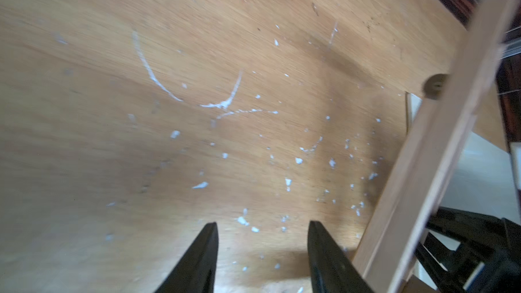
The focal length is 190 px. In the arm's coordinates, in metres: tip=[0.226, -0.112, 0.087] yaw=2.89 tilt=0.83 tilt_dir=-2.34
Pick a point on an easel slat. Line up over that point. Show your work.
Easel slat: at (442, 157)
Where the gripper would land: (212, 205)
Error right in the image ≈ 0.145 m
Error up in the image ≈ 0.037 m
Image right, in the arm's axes = (cos(yaw), sin(yaw)) = (cos(2.89), sin(2.89)) = (-0.969, 0.249)
Image up, in the arm's axes = (-sin(yaw), cos(yaw)) = (-0.249, -0.969)
Move = error right × image right + error up × image up = 0.145 × (-0.969, 0.249) + 0.037 × (-0.249, -0.969) = (-0.150, 0.000) m
Target = tip + move = (0.226, -0.112) + (-0.150, 0.000) = (0.076, -0.112) m
Length of the move = √((-0.150)² + 0.000²) = 0.150 m
Lined up already (within 0.02 m)? 0.150 ≥ 0.02, so no
